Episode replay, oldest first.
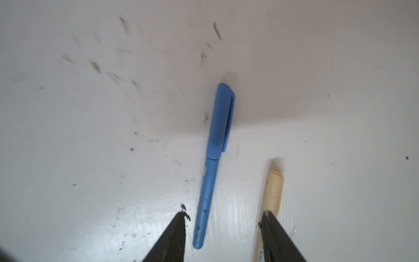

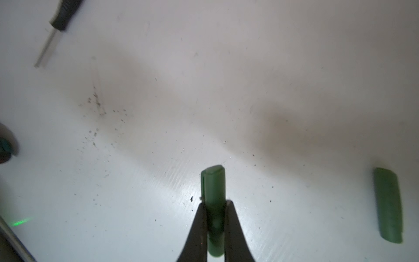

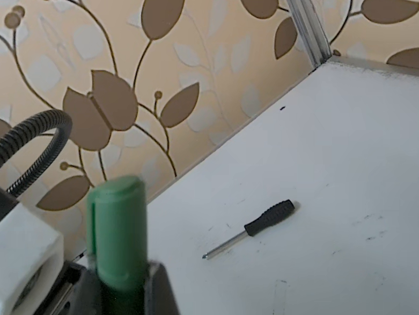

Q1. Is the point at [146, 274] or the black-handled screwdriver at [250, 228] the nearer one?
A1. The point at [146, 274], it seems.

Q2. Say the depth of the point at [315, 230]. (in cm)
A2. Approximately 53.9 cm.

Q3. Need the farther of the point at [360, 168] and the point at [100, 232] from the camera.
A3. Probably the point at [360, 168].

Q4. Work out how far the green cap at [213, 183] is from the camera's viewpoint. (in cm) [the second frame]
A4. Its depth is about 7.9 cm.

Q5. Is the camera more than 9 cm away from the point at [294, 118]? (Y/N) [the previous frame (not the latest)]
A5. Y

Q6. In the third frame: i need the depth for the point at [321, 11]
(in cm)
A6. About 79.2 cm.

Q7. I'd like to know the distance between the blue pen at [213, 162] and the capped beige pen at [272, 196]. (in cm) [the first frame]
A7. It's about 6.4 cm.

